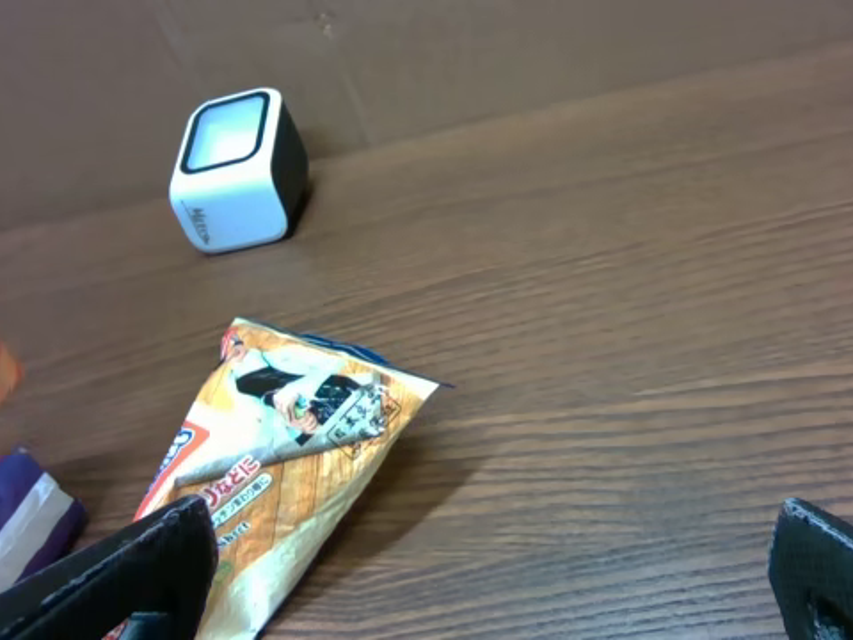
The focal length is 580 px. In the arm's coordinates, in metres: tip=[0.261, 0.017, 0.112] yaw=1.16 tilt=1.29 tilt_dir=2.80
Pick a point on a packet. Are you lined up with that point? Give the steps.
Packet: pixel (302, 409)
Spot straight below the gripper: below the image
Error right in the image ≈ -0.087 m
Error up in the image ≈ 0.092 m
Image right, in the arm's axes = (cos(yaw), sin(yaw)) = (cos(1.16), sin(1.16)) = (0.399, 0.917)
Image up, in the arm's axes = (-sin(yaw), cos(yaw)) = (-0.917, 0.399)
Move = error right × image right + error up × image up = -0.087 × (0.399, 0.917) + 0.092 × (-0.917, 0.399) = (-0.119, -0.043) m
Goal = tip + move = (0.261, 0.017) + (-0.119, -0.043) = (0.142, -0.026) m
Length of the move = √((-0.119)² + (-0.043)²) = 0.127 m
Lined up (within 0.02 m)? 0.127 ≥ 0.02, so no
